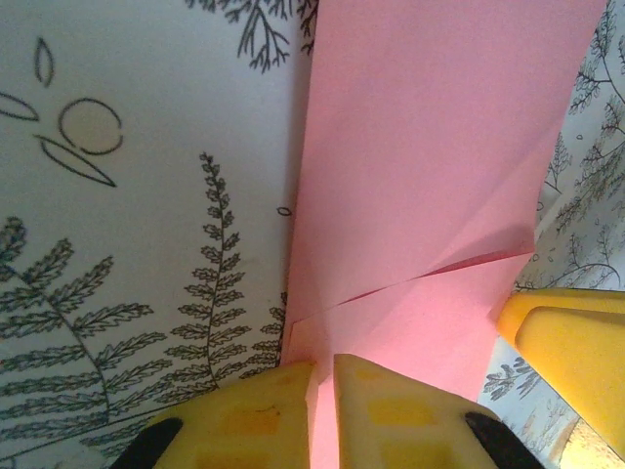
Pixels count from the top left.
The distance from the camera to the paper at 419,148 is 8.6cm.
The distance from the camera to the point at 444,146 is 9.0cm.
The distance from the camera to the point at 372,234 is 8.7cm.
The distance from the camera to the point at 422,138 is 8.5cm.
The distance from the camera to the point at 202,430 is 6.1cm.
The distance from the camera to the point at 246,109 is 6.1cm.
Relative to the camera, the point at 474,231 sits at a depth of 11.2cm.
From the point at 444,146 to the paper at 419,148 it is 0.9cm.
